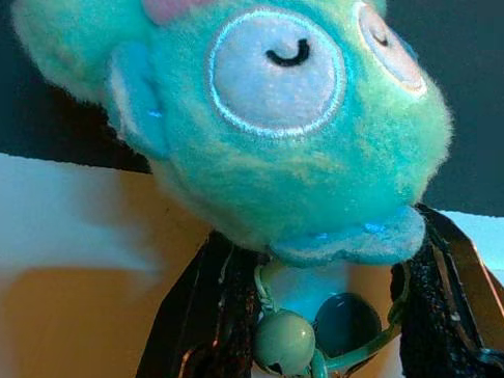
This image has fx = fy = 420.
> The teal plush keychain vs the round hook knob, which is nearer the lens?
the teal plush keychain
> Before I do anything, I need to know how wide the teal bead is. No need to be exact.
13 millimetres
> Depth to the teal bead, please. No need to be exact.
88 millimetres
